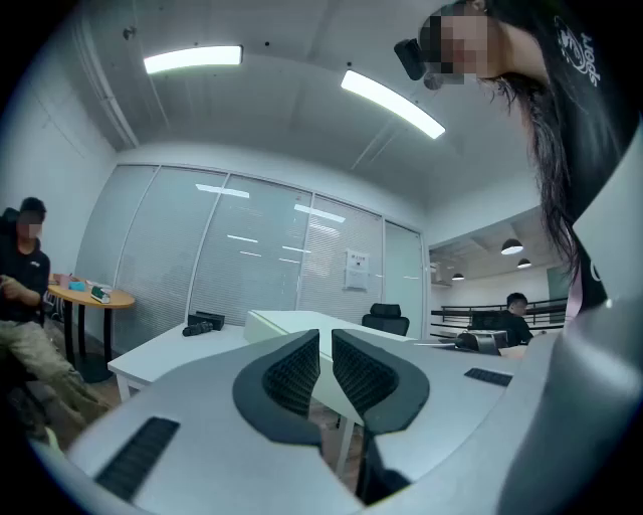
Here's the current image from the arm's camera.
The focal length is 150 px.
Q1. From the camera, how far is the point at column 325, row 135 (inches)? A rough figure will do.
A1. In this image, the depth of the point at column 325, row 135 is roughly 79 in.

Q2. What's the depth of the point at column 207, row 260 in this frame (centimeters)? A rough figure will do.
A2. The point at column 207, row 260 sits 126 cm from the camera.

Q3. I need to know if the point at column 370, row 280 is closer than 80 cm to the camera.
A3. No

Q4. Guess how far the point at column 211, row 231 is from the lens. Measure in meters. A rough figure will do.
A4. The camera sees the point at column 211, row 231 at a depth of 1.32 m.

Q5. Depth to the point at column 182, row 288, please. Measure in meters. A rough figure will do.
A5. The distance from the camera to the point at column 182, row 288 is 1.12 m.

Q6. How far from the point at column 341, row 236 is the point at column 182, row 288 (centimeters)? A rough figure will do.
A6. The distance separating the point at column 182, row 288 and the point at column 341, row 236 is roughly 175 cm.

